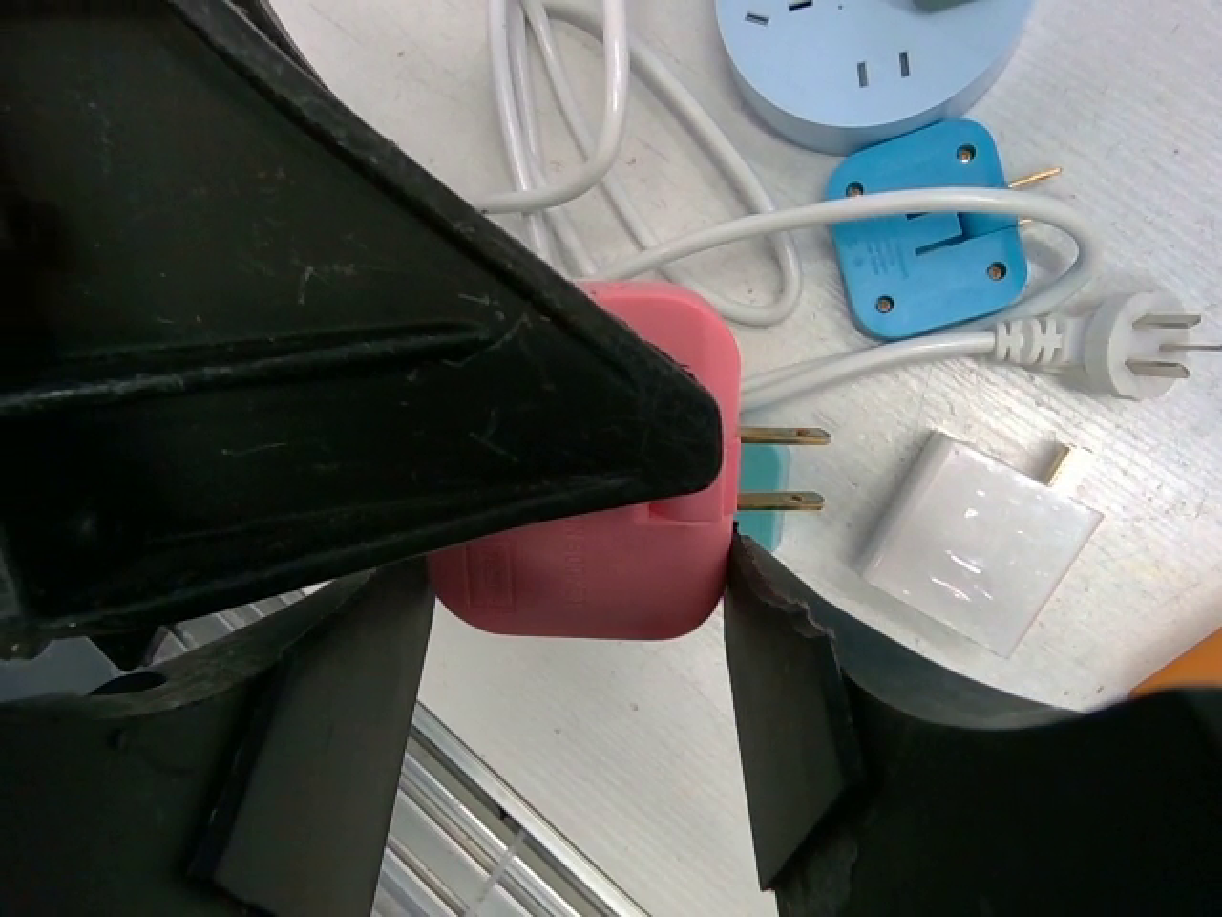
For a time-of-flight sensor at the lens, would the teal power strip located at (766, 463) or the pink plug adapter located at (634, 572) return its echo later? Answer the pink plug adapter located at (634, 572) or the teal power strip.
the teal power strip
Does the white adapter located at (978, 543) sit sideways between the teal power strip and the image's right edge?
yes
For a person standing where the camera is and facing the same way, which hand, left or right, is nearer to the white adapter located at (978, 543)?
right
